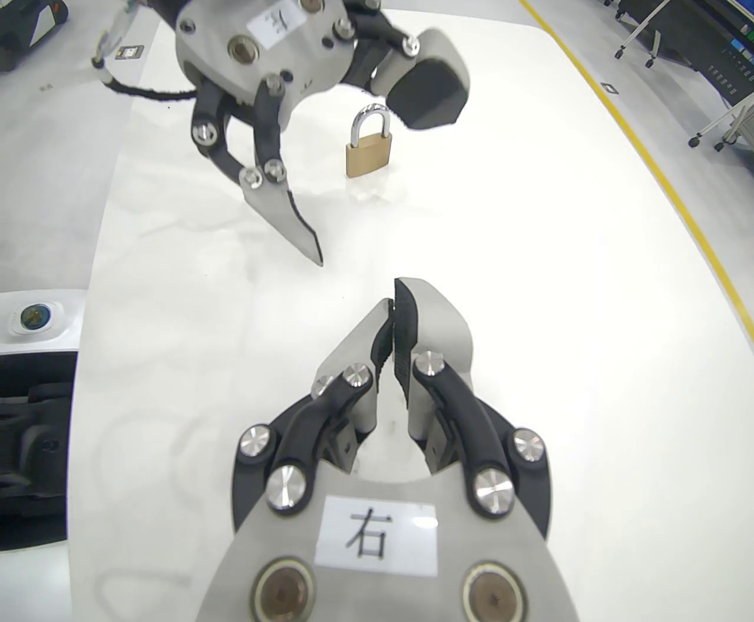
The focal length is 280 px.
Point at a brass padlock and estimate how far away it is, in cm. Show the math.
Pixel: (367, 154)
Endpoints: (369, 105), (369, 172)
Span in pixels = 172 − 105 = 67 px
Actual span ≈ 5.7 cm
Distance = focal length × actual span / span in pixels = 280 × 5.7 / 67 = 23.8 cm
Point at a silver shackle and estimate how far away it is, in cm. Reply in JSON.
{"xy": [375, 109], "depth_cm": 22.3}
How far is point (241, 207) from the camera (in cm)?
23.9
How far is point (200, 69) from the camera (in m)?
0.105
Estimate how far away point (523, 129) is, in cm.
32.8
